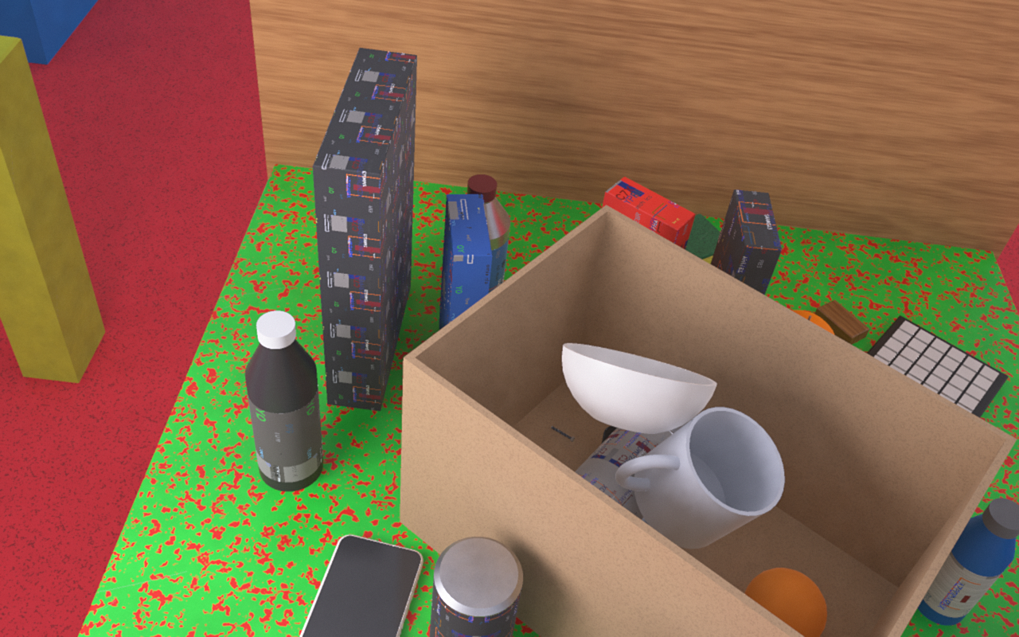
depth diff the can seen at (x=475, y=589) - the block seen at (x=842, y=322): -39.2 centimetres.
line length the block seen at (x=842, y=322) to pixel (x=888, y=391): 33.8 centimetres.
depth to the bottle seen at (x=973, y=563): 80.5 centimetres.
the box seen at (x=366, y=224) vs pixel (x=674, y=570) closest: Pixel (x=674, y=570).
